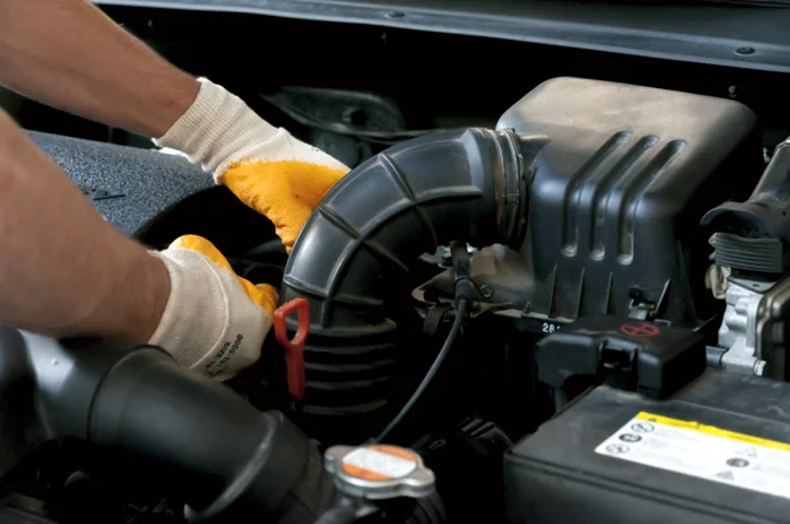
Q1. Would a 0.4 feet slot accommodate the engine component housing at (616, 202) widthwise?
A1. no

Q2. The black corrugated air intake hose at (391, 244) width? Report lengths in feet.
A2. 0.3 feet wide.

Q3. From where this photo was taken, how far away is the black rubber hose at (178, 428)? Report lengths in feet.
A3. It's about 3.9 feet away.

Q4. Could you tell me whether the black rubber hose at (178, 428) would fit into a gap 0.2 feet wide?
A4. no

